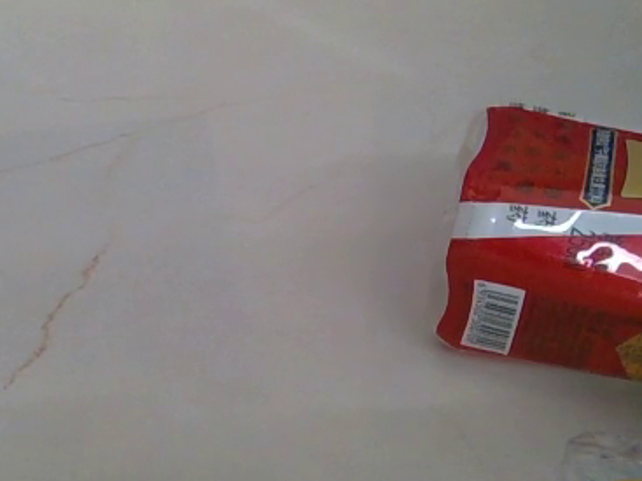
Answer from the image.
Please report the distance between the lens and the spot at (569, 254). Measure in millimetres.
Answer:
155 mm
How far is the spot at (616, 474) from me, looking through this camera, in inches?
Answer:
6.7 in
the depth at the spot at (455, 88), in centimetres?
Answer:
28.9 cm
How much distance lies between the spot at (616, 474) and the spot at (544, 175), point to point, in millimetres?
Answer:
74 mm
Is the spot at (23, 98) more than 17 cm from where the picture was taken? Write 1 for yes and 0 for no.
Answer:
1
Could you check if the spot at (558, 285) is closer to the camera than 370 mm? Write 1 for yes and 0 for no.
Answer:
1
